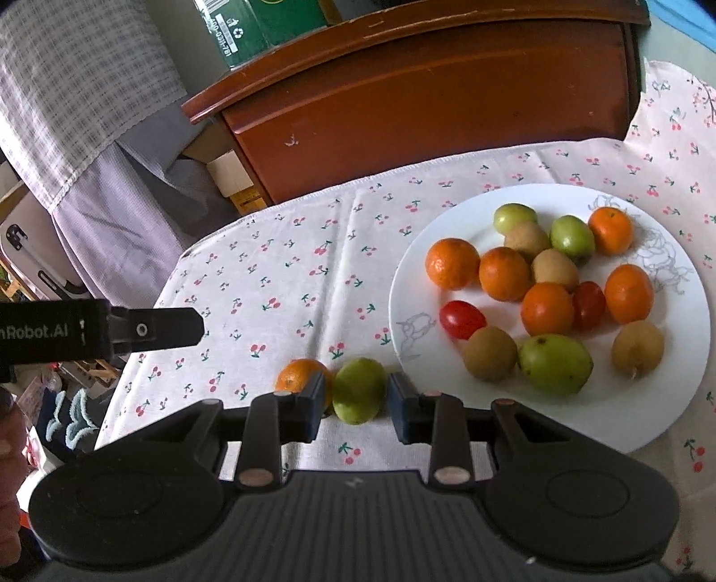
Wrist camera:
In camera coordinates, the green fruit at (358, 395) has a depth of 14.0 centimetres.
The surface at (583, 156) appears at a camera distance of 24.2 centimetres.
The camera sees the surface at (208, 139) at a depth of 54.2 centimetres.
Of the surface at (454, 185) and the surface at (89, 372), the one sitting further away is the surface at (89, 372).
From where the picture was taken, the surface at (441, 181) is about 29.2 centimetres away.
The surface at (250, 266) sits 32.1 centimetres from the camera.
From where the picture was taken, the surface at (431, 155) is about 31.4 centimetres away.
